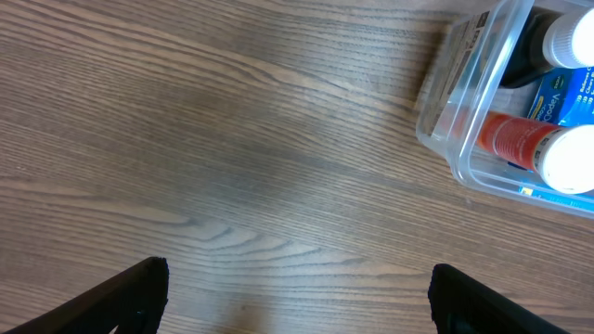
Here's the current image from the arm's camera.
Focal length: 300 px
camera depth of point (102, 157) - 0.278 m
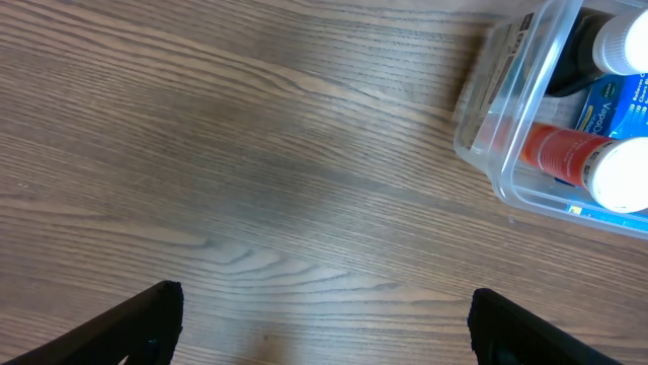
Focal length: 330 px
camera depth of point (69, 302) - 0.313 m
